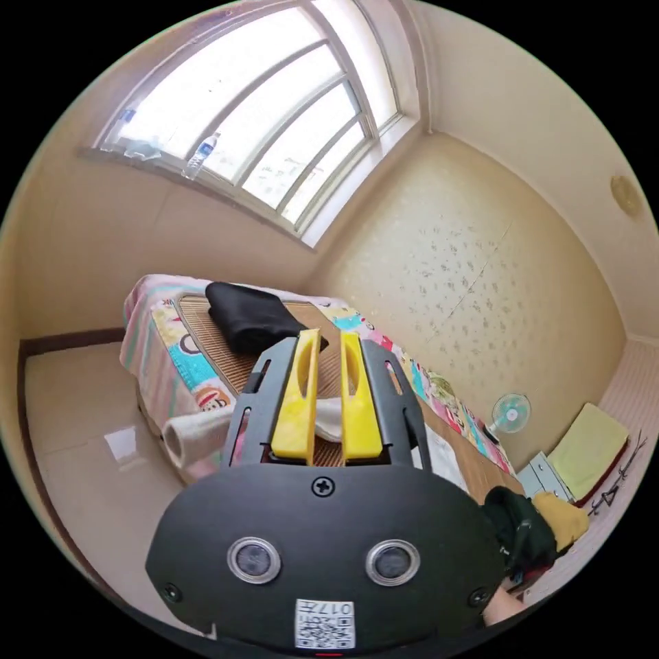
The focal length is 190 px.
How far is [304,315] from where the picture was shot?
3.520ft

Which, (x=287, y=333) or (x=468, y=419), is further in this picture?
(x=468, y=419)

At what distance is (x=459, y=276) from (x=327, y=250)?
1.57 metres

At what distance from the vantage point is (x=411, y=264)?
6.527 ft

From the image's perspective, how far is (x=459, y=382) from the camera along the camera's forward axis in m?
1.94

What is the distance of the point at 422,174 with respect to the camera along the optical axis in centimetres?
173.4

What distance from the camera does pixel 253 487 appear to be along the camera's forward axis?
44 mm

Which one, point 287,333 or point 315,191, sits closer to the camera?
point 287,333

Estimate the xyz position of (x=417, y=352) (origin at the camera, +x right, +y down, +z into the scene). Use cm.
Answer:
(97.0, 17.3, 209.3)

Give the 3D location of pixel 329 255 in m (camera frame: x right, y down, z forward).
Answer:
(-0.045, -1.018, 2.304)

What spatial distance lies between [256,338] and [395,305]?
1908 mm

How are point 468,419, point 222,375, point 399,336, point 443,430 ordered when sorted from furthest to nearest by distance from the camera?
1. point 399,336
2. point 468,419
3. point 443,430
4. point 222,375

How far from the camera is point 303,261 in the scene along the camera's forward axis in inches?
80.04

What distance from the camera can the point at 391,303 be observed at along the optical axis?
2136 millimetres

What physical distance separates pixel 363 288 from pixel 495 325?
1.62 meters

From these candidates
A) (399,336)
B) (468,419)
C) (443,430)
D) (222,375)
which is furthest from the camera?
(399,336)

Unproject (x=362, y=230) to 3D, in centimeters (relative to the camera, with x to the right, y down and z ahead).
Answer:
(36.1, -127.7, 212.1)

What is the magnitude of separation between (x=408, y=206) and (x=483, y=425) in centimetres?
272.6

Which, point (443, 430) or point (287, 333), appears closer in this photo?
point (287, 333)

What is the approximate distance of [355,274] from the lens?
87.92 inches

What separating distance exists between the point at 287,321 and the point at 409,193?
7.649 ft

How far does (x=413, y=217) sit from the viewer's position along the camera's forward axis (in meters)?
1.89

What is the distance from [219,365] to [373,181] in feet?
8.21
